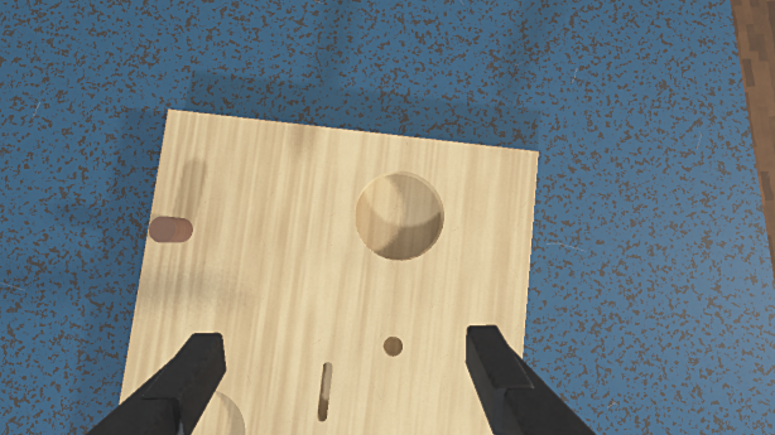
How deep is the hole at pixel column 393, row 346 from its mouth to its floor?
5 millimetres
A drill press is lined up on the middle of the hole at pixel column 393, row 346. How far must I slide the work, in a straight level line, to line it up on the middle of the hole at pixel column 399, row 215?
61 millimetres
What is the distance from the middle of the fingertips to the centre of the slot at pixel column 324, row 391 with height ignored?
35 millimetres
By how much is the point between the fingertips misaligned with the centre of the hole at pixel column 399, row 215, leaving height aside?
53 millimetres
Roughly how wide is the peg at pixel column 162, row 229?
12 millimetres
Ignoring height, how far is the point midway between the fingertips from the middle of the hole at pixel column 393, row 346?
23 millimetres
